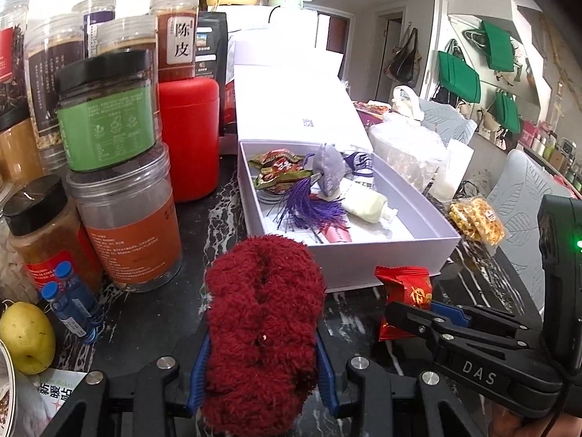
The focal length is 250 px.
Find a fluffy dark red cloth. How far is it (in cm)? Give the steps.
Position in the image: (266, 287)
Edges: (209, 335), (315, 338)
Size in the image = √((315 − 209)² + (338 − 335)²) = 106 px
Real size ≈ 4.3 cm
Depth = focal length × real size ÷ size in the image = 250 × 4.3 ÷ 106 = 10.1 cm
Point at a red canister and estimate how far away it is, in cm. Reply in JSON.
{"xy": [188, 102], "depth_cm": 21.9}
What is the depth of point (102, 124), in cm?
11.1
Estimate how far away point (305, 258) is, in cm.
12.5
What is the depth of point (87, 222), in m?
0.148
